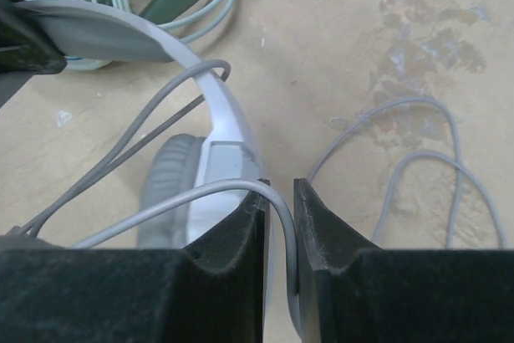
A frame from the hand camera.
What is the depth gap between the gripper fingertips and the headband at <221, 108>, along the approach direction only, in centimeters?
3.8cm.

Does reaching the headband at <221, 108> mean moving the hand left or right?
Left.

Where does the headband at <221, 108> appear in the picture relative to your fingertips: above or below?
Above.

